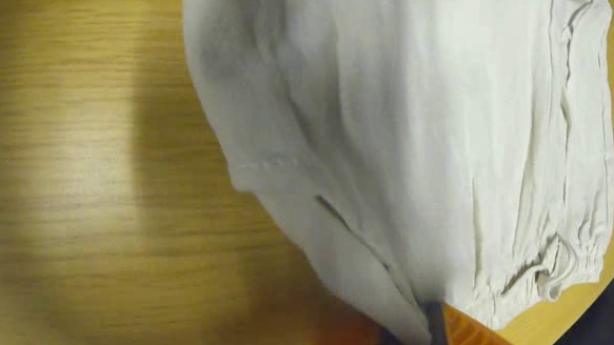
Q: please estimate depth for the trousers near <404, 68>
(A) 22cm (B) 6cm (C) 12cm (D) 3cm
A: C
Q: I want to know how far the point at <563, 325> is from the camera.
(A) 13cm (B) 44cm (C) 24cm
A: C
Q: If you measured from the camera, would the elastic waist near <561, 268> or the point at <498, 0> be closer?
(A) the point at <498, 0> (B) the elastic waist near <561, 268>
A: A
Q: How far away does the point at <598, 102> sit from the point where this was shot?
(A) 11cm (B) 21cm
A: B
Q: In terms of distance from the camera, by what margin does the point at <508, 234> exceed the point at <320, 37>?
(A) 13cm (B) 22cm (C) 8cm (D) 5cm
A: D
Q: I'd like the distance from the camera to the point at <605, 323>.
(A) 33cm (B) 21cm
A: A
